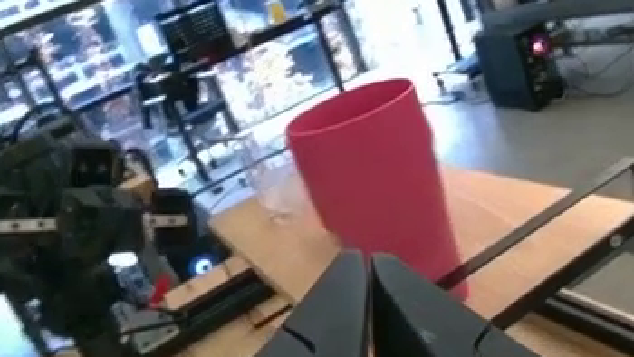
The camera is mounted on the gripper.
The photo places the spot at (432, 93) at a depth of 4.67 meters.
The direct distance between the spot at (203, 156) and the spot at (551, 109) works out to 2.73 meters.
Between the spot at (551, 109) and the spot at (203, 156), the one that lies farther from the camera is the spot at (203, 156).
The z-distance from the camera to the spot at (330, 82) is 5.02 meters.
Of the spot at (562, 169) and the spot at (522, 124), the more remote from the camera is the spot at (522, 124).
In camera coordinates, the spot at (520, 55) has a depth of 3.48 meters.
The vector from the spot at (522, 124) to the spot at (562, 169) has a length of 0.74 meters.
